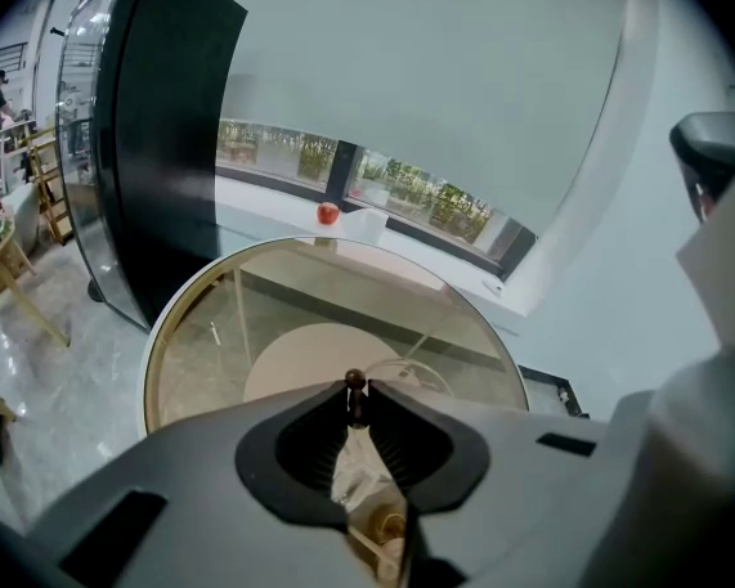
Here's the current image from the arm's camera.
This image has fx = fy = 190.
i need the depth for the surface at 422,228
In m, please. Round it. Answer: Roughly 0.87 metres from the viewpoint.
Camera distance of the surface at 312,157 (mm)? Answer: It's 812 millimetres away.
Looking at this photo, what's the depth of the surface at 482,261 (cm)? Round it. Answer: Roughly 90 centimetres from the viewpoint.
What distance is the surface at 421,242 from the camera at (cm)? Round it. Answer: Its depth is about 88 centimetres.
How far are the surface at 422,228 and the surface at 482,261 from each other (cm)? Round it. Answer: Straight line: 35 centimetres.
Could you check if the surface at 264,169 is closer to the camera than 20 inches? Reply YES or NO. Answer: NO
